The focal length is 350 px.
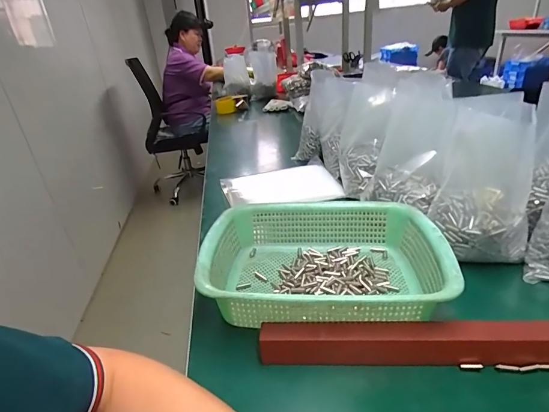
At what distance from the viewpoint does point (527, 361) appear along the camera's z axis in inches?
13.81

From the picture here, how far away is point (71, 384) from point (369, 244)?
42.1cm

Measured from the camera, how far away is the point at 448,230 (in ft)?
1.612

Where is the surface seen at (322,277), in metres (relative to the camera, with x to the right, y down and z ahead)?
(0.067, 0.099, 0.479)

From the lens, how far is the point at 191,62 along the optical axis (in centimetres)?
209.6

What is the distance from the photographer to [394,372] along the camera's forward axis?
14.27 inches

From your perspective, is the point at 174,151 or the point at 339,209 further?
the point at 174,151

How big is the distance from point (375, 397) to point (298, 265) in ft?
0.700

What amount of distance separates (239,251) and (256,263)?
0.105ft

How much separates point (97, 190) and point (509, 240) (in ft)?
8.404

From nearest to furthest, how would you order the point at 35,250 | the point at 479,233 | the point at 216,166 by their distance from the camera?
the point at 479,233 < the point at 216,166 < the point at 35,250

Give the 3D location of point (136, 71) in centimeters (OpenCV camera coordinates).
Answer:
(-76.5, -74.2, 191.5)

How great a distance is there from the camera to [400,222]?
52.7 centimetres

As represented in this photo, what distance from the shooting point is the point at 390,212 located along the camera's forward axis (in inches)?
20.83

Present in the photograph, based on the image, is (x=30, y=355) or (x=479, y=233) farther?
(x=479, y=233)

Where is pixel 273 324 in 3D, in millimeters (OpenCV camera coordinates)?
(-1, 130, 383)

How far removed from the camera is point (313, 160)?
885mm

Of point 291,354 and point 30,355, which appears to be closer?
point 30,355

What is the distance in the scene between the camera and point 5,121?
117.0 cm

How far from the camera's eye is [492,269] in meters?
0.508

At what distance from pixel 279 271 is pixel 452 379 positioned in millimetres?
248

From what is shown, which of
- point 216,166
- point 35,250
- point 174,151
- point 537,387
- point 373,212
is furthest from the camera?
point 174,151

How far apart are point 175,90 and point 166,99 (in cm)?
10.1
